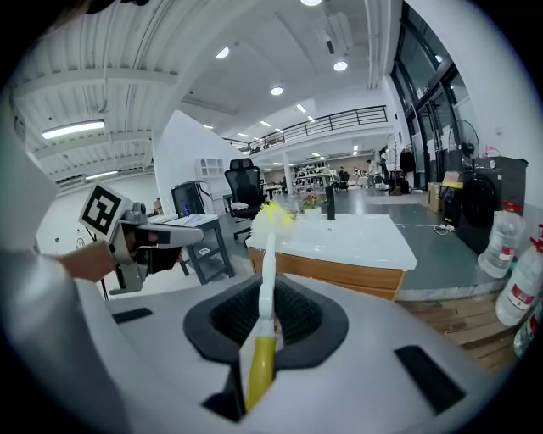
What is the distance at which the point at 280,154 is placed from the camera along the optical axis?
5998mm

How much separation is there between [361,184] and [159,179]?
21.294 feet

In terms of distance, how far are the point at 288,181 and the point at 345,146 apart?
2.978 meters

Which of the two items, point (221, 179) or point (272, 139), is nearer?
point (221, 179)

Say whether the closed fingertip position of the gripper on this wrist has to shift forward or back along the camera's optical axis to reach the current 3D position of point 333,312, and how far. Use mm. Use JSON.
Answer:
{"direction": "back", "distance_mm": 56}

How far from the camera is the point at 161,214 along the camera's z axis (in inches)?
92.80

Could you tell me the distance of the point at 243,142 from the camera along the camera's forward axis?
6026 mm

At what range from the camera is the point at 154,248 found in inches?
5.84

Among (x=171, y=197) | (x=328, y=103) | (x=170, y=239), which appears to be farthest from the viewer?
(x=328, y=103)

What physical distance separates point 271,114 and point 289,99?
1002 millimetres

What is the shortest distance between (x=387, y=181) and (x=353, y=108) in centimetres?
320.8

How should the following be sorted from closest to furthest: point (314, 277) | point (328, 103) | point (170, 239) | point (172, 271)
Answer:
point (170, 239)
point (314, 277)
point (172, 271)
point (328, 103)

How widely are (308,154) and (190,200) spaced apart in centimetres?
526.9

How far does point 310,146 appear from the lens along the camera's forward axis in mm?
5136

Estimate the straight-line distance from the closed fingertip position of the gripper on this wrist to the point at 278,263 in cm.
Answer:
40.8

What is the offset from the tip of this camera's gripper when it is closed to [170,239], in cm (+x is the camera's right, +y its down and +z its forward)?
(-14.1, -1.3, 5.1)

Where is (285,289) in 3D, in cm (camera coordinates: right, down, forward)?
(1.0, 5.6, 8.4)

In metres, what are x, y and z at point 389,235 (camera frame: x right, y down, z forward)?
(0.439, 0.086, 0.375)

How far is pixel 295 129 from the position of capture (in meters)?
5.159

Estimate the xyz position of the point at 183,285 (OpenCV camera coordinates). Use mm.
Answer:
(-1099, 914, 1287)

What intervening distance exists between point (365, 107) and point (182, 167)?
662.8cm

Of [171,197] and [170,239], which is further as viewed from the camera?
[171,197]

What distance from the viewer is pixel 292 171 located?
6116mm

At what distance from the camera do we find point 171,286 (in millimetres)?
1257

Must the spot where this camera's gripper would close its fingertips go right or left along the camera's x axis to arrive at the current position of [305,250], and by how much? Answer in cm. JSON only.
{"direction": "right", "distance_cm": 12.3}

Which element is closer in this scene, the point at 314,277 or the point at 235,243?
the point at 314,277

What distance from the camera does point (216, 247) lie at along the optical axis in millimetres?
1266
